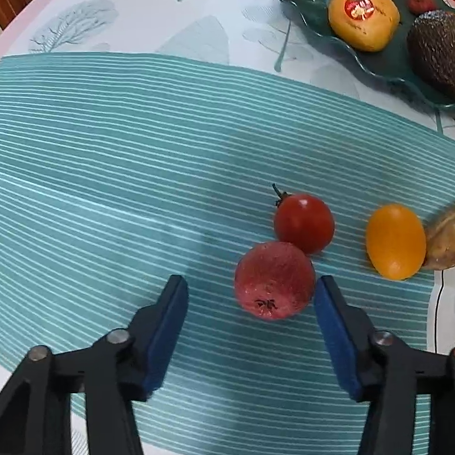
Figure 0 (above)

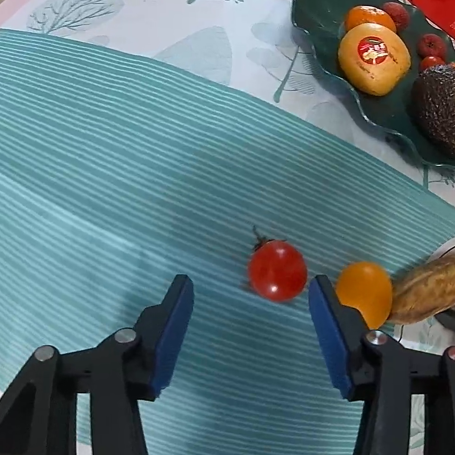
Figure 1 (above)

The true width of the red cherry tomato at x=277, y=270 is 27 millimeters.
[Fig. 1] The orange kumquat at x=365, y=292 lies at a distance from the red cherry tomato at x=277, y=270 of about 45 millimeters.
